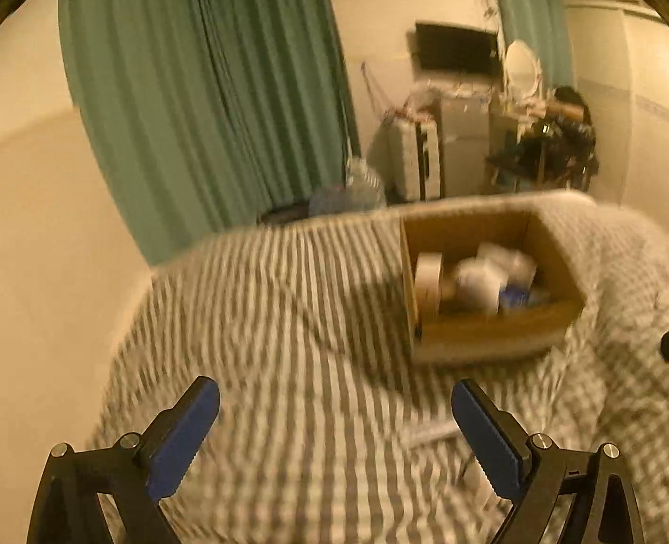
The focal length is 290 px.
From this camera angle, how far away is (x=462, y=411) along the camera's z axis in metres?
0.09

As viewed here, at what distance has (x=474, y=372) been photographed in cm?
31.0

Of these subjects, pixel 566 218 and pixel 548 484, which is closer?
pixel 548 484

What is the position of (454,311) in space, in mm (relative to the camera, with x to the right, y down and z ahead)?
(169, 54, 381)

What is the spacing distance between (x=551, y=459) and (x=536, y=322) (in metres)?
0.26

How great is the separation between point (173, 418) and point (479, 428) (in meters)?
0.10

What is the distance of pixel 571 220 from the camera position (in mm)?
463

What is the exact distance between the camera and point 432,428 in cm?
27.0

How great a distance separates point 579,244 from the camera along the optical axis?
42.6 cm

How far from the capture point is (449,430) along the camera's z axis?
260 millimetres

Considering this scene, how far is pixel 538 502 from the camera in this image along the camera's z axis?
3.8 cm

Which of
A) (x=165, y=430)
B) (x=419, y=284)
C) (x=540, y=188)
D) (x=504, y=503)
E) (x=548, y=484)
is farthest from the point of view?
(x=540, y=188)

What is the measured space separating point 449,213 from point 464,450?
1.052 ft

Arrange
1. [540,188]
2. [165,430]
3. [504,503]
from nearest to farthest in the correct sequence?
[165,430], [504,503], [540,188]

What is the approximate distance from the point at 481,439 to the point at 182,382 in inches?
15.12

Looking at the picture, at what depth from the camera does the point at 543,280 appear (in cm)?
34.2

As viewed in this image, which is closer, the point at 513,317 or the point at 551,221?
the point at 513,317

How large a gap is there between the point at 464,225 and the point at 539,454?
0.40 meters

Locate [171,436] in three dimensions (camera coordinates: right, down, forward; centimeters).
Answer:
(-4.9, 4.8, 6.6)

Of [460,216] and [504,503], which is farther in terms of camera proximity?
[460,216]

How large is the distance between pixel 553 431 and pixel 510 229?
306 millimetres

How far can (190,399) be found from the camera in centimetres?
8.4

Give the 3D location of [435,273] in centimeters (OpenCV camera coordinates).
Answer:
(13.1, 0.1, 35.9)
